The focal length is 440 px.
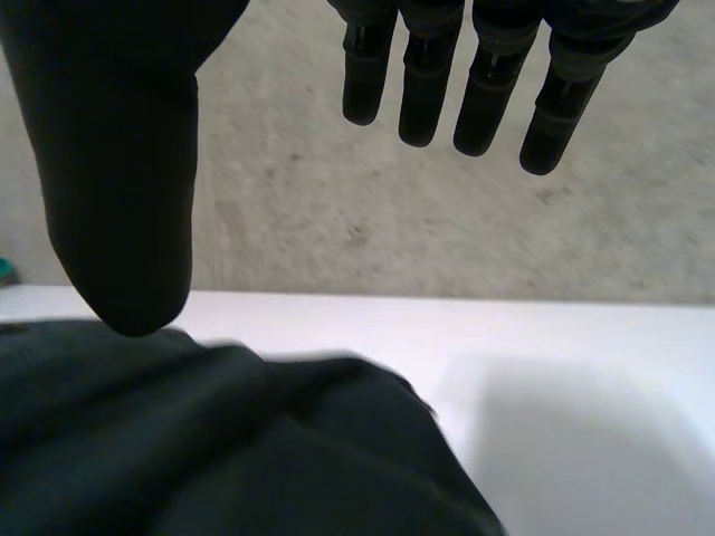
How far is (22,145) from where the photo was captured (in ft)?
1.90

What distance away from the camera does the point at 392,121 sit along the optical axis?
46.8 cm

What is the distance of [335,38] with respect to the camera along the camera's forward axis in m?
0.46

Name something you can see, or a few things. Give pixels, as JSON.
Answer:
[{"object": "cloth", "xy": [223, 447]}]
